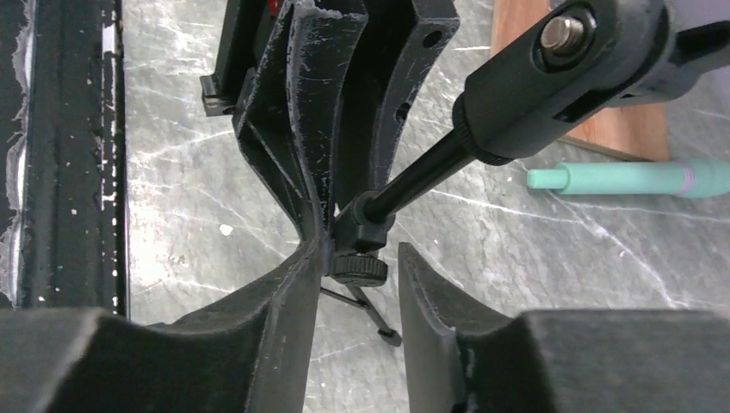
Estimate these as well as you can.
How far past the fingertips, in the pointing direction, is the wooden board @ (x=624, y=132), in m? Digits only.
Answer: 0.250
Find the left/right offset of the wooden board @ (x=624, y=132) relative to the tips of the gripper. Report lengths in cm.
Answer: 29.0 to the right
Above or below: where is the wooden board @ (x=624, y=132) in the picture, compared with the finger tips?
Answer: above
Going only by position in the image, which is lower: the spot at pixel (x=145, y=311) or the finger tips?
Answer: the spot at pixel (x=145, y=311)
